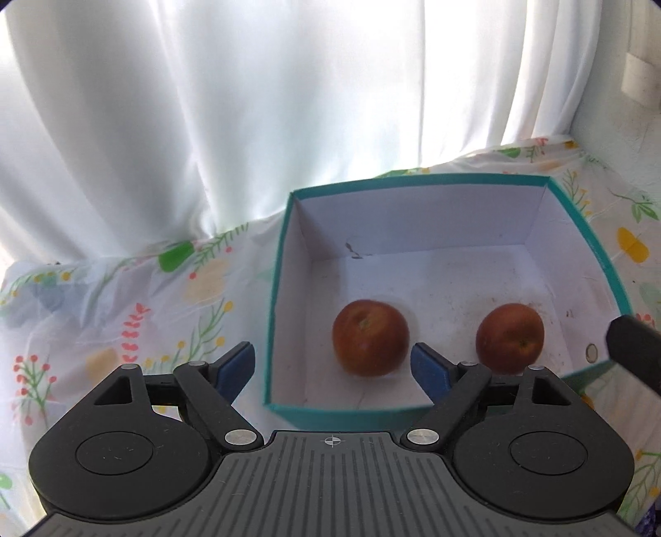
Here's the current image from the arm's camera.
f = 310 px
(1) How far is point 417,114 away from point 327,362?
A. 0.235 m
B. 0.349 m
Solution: B
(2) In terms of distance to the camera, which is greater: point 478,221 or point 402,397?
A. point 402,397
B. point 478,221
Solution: B
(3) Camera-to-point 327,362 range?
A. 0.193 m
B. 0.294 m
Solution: B
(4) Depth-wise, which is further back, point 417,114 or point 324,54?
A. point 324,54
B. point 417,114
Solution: B
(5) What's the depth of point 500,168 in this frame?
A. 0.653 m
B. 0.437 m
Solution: B
